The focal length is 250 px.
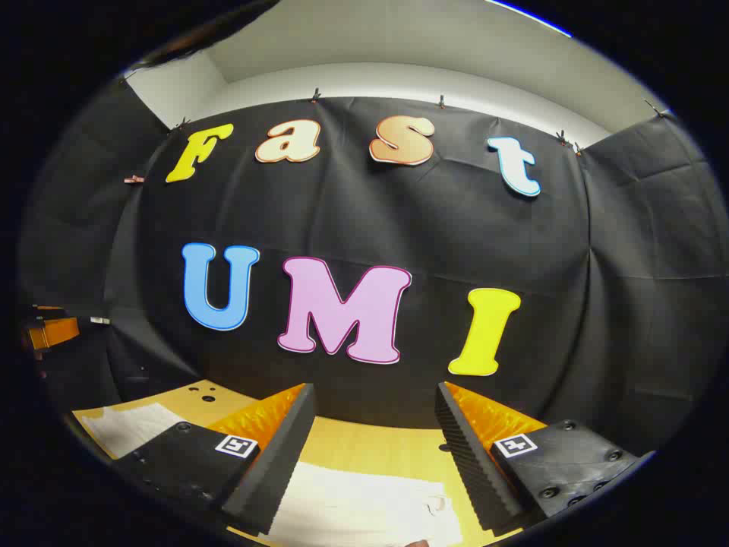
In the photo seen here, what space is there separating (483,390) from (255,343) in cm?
70.6

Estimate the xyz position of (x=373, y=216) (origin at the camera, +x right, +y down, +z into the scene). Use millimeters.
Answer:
(23, -172, 633)

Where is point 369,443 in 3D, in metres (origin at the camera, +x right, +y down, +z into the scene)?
(0.008, 0.549, 0.535)

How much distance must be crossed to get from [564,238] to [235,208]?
3.501ft

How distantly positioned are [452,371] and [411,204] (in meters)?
0.530

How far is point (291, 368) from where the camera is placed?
0.643 m

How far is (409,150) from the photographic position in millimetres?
646

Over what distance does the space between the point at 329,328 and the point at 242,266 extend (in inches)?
13.42

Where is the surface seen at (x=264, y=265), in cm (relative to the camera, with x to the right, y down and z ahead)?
(-29.1, -2.7, 66.6)

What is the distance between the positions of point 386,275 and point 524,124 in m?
0.877

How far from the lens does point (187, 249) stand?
641mm

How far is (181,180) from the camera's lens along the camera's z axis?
0.636 m

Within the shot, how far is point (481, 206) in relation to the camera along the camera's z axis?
60.6cm

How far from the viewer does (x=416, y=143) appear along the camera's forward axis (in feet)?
2.126

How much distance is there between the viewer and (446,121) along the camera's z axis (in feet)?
2.147

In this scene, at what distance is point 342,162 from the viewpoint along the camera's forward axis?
65.3 centimetres

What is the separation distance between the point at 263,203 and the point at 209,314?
436 mm

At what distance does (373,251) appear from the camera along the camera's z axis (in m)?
0.625
